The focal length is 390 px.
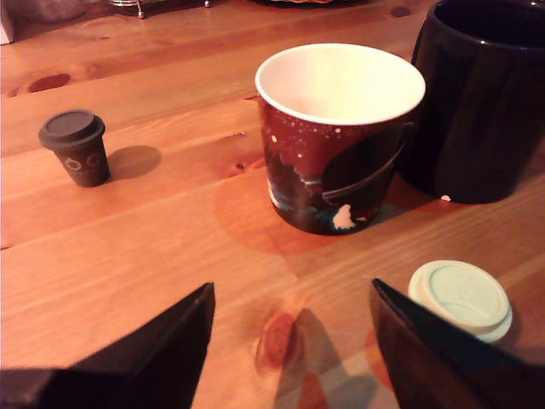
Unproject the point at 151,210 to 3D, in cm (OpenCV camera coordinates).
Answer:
(-7.3, 0.4, 23.6)

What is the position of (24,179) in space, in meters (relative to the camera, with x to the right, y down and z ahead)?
(-0.163, -0.017, 0.257)

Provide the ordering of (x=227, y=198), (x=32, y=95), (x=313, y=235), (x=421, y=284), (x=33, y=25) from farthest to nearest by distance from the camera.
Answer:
(x=33, y=25) > (x=32, y=95) > (x=227, y=198) > (x=313, y=235) > (x=421, y=284)

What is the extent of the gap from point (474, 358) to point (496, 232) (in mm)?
168

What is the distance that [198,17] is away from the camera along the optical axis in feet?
1.563

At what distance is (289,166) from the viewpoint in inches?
7.50

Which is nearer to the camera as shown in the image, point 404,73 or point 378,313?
point 378,313

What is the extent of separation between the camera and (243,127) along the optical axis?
303 mm

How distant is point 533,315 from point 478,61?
12.4 centimetres

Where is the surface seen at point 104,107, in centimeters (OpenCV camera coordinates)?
(-13.9, -8.1, 32.4)

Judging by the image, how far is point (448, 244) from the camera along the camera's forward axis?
0.713 feet

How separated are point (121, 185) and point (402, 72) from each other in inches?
7.18

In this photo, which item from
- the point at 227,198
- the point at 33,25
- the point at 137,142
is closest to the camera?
the point at 227,198

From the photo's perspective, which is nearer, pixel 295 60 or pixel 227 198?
pixel 295 60

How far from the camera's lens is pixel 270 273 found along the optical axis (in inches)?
8.00

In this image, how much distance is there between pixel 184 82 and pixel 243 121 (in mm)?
87

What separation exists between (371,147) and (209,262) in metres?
0.102

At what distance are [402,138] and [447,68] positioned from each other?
0.052m

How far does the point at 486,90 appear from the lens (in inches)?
7.59

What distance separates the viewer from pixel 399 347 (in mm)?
105

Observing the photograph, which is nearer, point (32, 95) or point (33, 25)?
point (32, 95)

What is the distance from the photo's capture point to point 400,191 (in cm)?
24.9

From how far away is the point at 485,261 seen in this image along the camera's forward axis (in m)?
0.208
